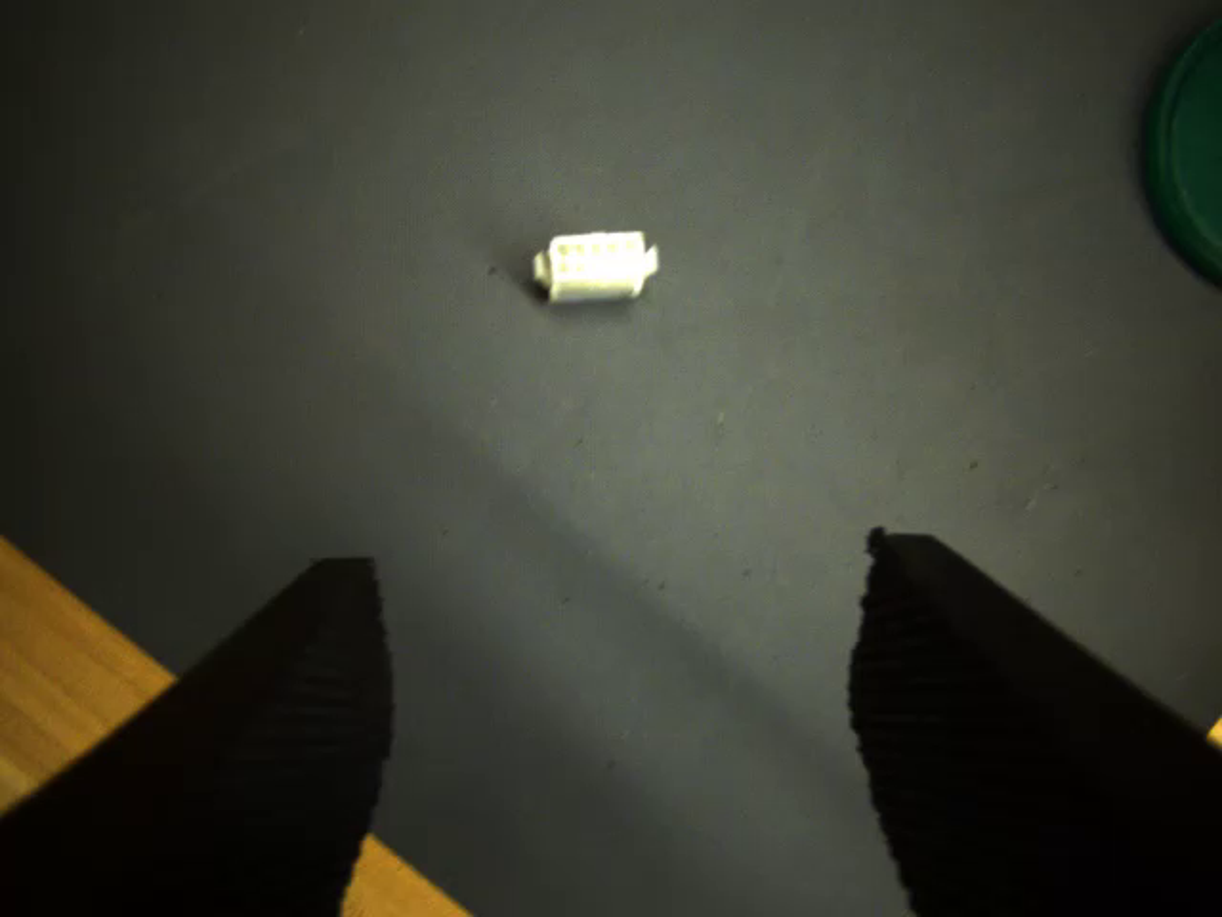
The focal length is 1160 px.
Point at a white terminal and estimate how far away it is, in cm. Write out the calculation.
Pixel: (596, 266)
Edge pixels: (535, 269), (657, 264)
Size in pixels = sqrt((657 - 535)^2 + (269 - 264)^2) = 122 px
True size ≈ 2.8 cm
Distance from the camera = focal length * true size / size in pixels = 1160 * 2.8 / 122 = 26.6 cm
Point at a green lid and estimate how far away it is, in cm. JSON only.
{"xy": [1186, 113], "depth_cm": 29.8}
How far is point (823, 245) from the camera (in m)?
0.29
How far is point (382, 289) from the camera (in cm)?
27.6
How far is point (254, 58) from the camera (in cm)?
27.4
